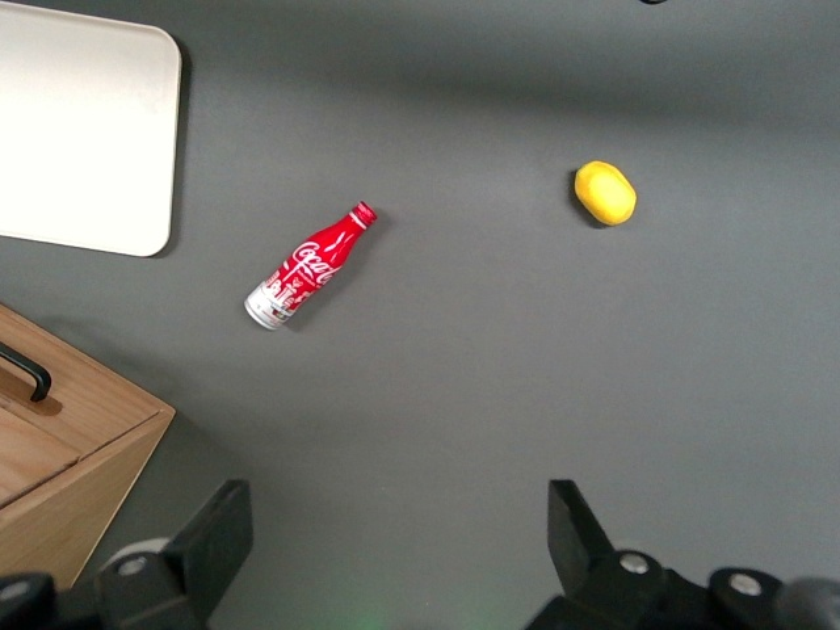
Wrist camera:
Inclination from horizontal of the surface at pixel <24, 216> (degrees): 0
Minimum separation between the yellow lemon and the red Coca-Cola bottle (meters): 0.236
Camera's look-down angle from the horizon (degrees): 80
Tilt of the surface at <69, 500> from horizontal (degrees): 88
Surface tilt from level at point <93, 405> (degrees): 90
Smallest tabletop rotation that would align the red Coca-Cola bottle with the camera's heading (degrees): 45
